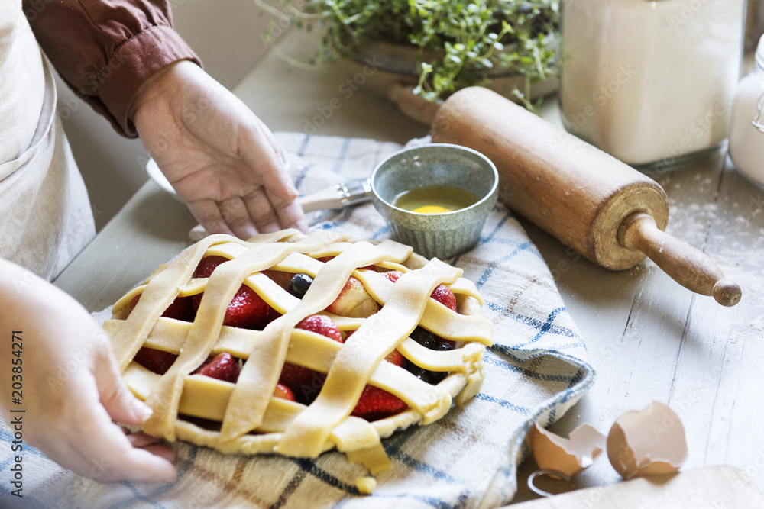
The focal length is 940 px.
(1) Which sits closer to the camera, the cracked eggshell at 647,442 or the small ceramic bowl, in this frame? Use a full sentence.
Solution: In the comparison between the cracked eggshell at 647,442 and the small ceramic bowl, the closer to the camera is the cracked eggshell.
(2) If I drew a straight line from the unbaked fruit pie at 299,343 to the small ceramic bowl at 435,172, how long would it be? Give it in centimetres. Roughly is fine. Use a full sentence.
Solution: The distance separating the unbaked fruit pie at 299,343 and the small ceramic bowl at 435,172 is roughly 22 centimetres.
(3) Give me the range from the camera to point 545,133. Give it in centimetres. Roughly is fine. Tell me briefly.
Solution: Looking through the camera, point 545,133 is about 67 centimetres away.
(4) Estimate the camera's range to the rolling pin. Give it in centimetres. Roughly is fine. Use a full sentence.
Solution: The camera is separated from the rolling pin by 63 centimetres.
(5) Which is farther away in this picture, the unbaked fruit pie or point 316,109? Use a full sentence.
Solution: Out of the unbaked fruit pie and point 316,109, the one further from the camera is point 316,109.
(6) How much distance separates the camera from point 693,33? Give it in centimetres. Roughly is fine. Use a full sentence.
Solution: Relative to the camera, point 693,33 sits at a depth of 65 centimetres.
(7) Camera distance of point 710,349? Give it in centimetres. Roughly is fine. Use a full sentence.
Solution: From where the picture was taken, point 710,349 is about 57 centimetres away.
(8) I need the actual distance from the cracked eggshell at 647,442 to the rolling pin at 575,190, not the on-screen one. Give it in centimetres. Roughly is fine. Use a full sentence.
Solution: The direct distance between the cracked eggshell at 647,442 and the rolling pin at 575,190 works out to 20 centimetres.
